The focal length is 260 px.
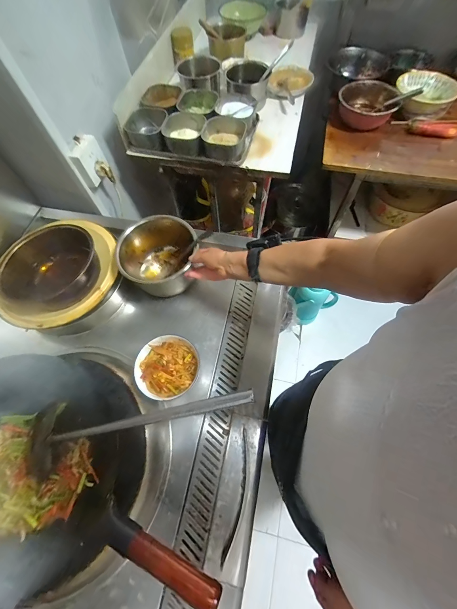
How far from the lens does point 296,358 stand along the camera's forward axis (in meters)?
1.296

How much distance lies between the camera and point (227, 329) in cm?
63.3

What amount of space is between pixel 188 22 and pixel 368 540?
4.148ft

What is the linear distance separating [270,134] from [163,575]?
3.466ft

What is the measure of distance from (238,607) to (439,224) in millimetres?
599

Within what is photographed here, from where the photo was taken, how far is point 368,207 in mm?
1142

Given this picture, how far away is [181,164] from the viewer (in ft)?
2.277

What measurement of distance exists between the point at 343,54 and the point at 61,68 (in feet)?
3.474

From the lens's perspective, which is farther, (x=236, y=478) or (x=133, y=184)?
(x=133, y=184)

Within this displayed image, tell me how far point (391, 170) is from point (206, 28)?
2.548ft

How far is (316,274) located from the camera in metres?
0.417

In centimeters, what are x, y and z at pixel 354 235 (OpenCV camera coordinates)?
(56.4, -31.0, 114.5)

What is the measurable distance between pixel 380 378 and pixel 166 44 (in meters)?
1.109

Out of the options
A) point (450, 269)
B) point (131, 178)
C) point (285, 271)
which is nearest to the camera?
point (450, 269)

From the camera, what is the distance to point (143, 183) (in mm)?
860

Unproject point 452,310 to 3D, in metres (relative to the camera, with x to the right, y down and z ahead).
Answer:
(0.170, 0.005, 0.194)

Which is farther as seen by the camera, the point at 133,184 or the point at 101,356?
the point at 133,184

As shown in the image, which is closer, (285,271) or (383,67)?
(285,271)

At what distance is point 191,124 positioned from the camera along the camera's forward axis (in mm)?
696

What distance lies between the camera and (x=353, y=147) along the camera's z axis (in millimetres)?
885

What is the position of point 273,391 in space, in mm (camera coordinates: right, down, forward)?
(217, 416, 1223)

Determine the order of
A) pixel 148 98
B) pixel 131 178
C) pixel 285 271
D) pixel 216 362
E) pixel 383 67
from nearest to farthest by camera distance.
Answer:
1. pixel 285 271
2. pixel 216 362
3. pixel 148 98
4. pixel 131 178
5. pixel 383 67

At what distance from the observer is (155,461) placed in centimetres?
50.5
